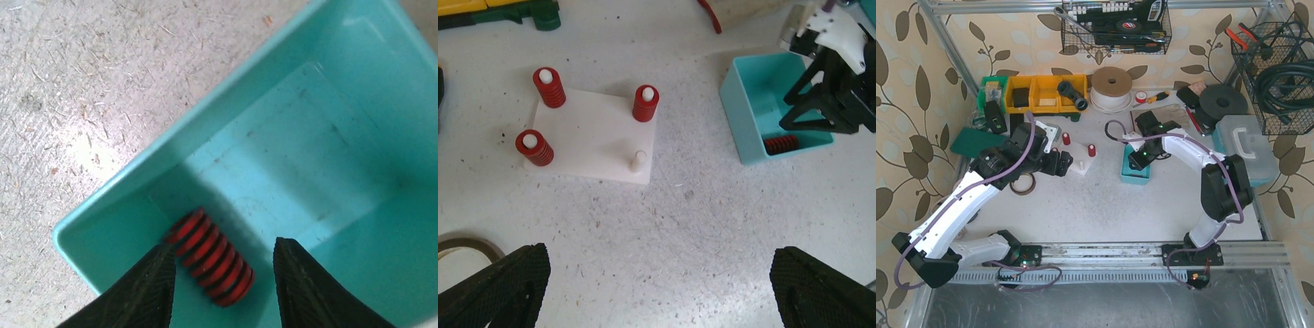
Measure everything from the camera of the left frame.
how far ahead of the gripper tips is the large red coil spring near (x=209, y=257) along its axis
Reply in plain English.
Only counting the approach direction, the large red coil spring near (x=209, y=257) is forward of the fingertip plane by 3.3 centimeters.
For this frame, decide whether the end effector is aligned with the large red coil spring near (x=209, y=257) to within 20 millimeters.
Nope.
